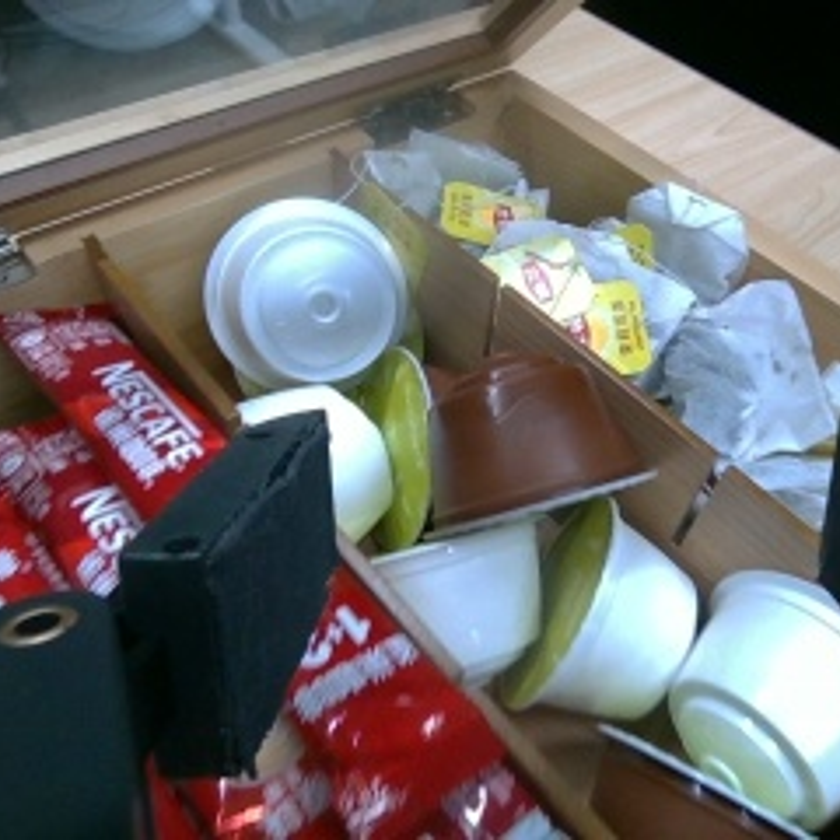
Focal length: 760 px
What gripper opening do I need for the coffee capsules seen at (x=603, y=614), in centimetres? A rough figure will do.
I'd put it at 3 centimetres.

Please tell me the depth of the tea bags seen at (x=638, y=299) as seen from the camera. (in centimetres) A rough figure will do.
The depth is 21 centimetres.

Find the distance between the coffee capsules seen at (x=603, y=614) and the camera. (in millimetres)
It's roughly 155 millimetres from the lens.

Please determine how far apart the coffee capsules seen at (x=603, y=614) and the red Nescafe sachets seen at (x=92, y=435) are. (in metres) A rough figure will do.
Looks like 0.11 metres.

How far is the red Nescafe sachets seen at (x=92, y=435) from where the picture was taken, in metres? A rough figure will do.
0.15 metres from the camera.

